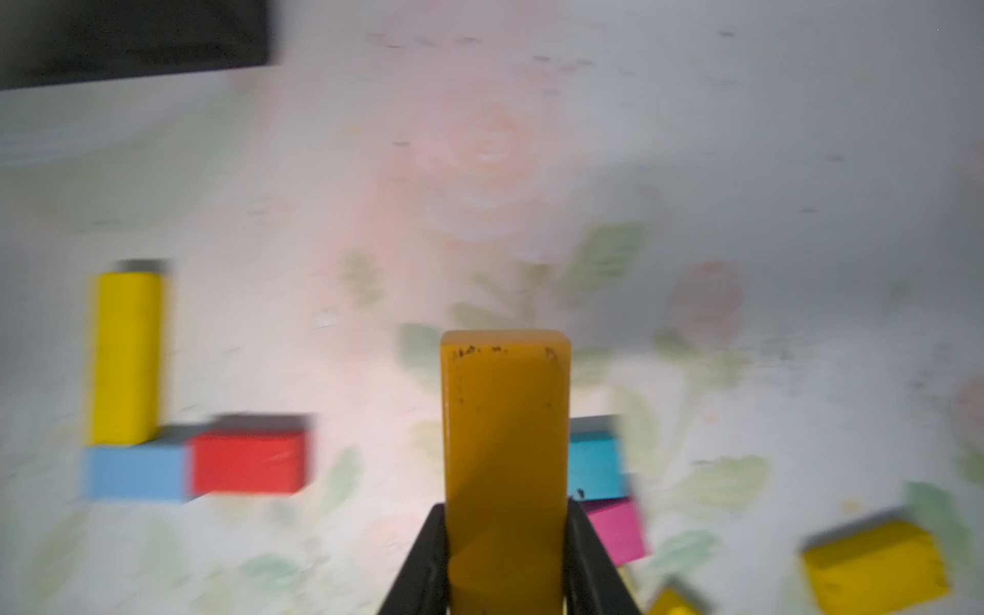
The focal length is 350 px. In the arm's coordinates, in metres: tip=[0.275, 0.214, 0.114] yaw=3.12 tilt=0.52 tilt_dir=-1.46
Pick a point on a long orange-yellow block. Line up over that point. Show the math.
Long orange-yellow block: pixel (506, 426)
Where the gripper would land: (496, 512)
Gap right in the picture ~ 0.003 m
Gap up in the picture ~ 0.027 m
Picture right, in the arm's axes = (cos(yaw), sin(yaw)) = (cos(3.12), sin(3.12)) = (-1.000, 0.022)
Picture up, in the arm's axes = (-sin(yaw), cos(yaw)) = (-0.022, -1.000)
Move = gap right * picture right + gap up * picture up = 0.003 * (-1.000, 0.022) + 0.027 * (-0.022, -1.000) = (-0.004, -0.027) m
Goal = tip + move = (0.275, 0.214) + (-0.004, -0.027) = (0.271, 0.187) m
Distance to move = sqrt((-0.004)**2 + (-0.027)**2) = 0.027 m
Already lined up (within 0.02 m)? 0.027 >= 0.02, so no
